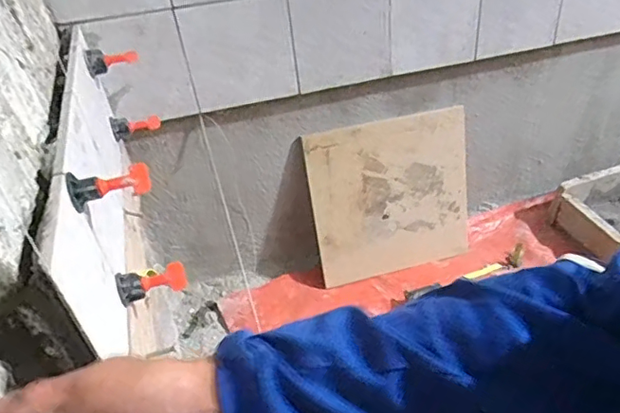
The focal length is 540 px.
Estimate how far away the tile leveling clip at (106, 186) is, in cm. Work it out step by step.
Opposite edges: (68, 194), (149, 174)
Real size ≈ 6.7 cm
Size in the image = √((149 − 68)² + (194 − 174)²) = 83 px
Distance = focal length × real size ÷ size in the image = 540 × 6.7 ÷ 83 = 43.6 cm
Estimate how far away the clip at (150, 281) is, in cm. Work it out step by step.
Opposite edges: (117, 292), (186, 272)
Real size ≈ 6.7 cm
Size in the image = √((186 − 117)² + (292 − 272)²) = 72 px
Distance = focal length × real size ÷ size in the image = 540 × 6.7 ÷ 72 = 50.2 cm
